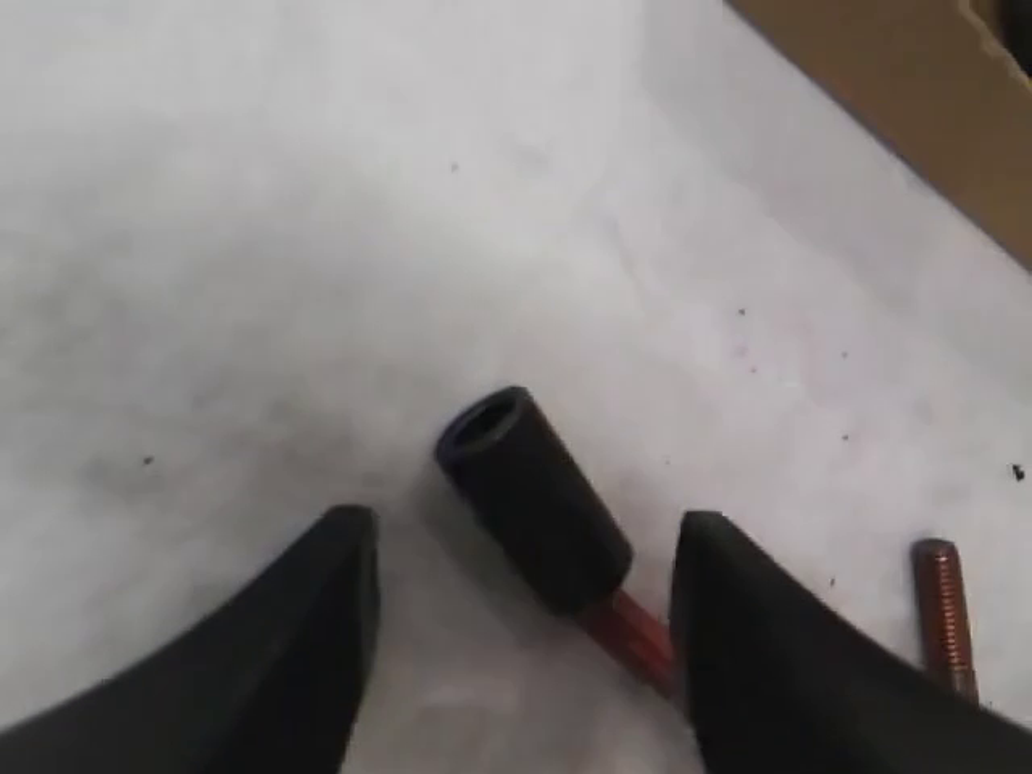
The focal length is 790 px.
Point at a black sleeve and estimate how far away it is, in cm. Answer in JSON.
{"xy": [532, 500], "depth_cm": 11.8}
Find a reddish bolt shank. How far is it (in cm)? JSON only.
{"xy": [637, 631], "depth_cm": 14.0}
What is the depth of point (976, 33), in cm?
14.3
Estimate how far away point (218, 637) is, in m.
0.08
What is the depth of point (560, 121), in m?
0.14
